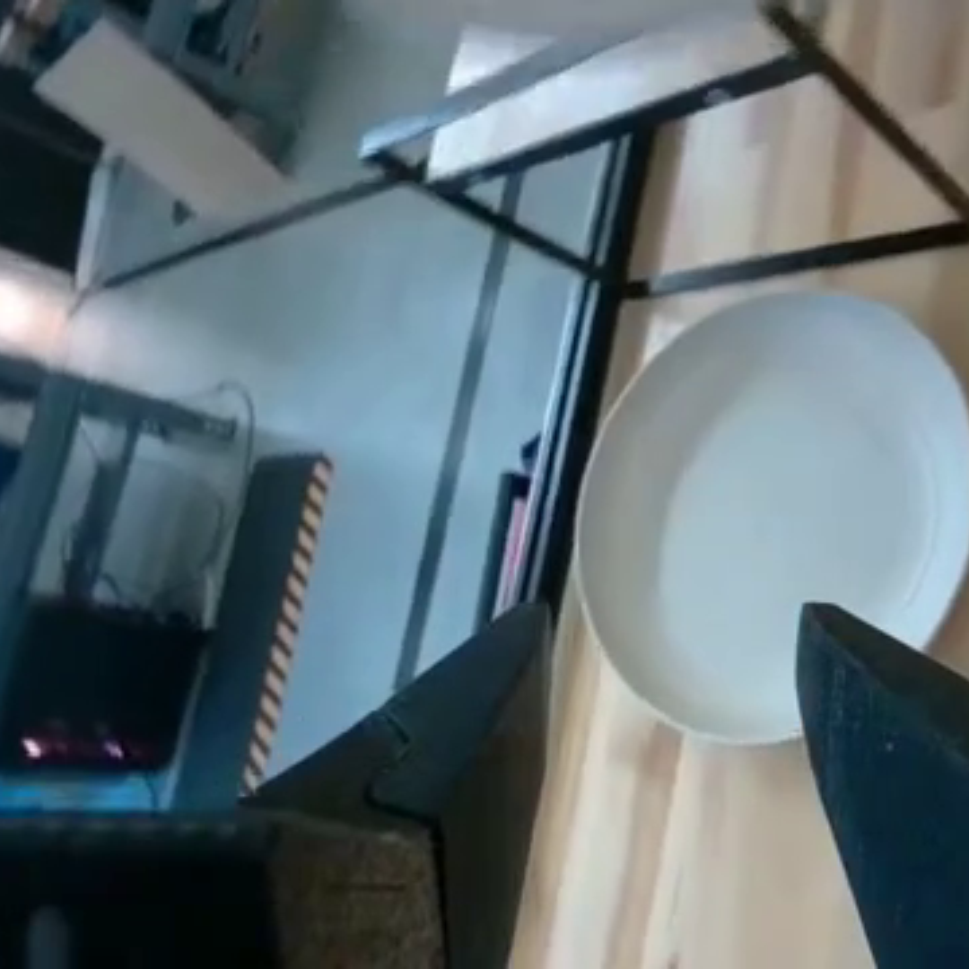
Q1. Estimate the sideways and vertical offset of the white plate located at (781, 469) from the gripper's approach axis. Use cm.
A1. Right 7.0 cm, then down 7.2 cm

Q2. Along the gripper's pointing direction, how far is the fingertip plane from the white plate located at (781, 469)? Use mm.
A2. 285 mm

